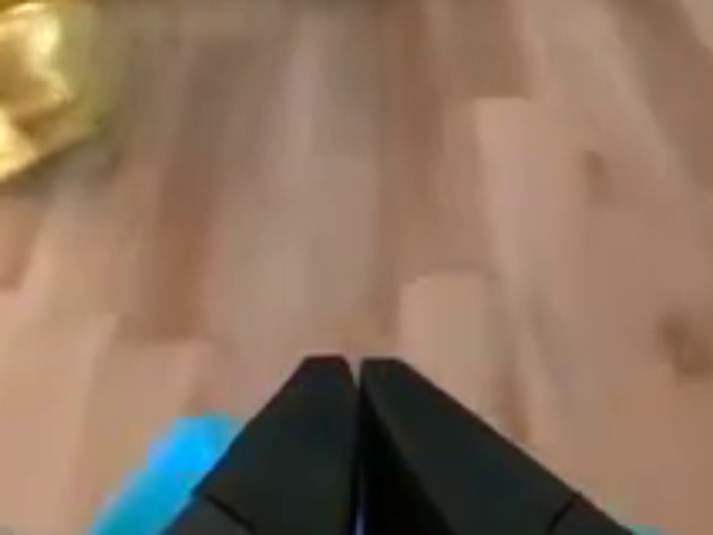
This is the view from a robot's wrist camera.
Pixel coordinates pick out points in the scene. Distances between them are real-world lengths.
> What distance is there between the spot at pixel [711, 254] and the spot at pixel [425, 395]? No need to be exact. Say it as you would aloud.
Four hundred twelve millimetres
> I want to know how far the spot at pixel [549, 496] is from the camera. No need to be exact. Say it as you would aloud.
Seventy-six millimetres
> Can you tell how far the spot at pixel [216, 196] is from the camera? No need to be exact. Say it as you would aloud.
Five hundred fifty-six millimetres
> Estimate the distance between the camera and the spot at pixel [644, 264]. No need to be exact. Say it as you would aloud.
Four hundred eighty-two millimetres
